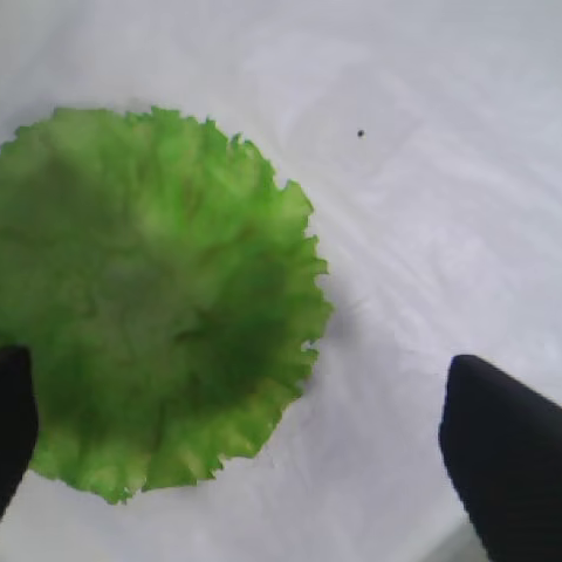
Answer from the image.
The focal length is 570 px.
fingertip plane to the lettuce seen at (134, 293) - 0.049 metres.
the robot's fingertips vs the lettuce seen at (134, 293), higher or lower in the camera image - Lower.
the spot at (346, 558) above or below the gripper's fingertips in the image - Below.
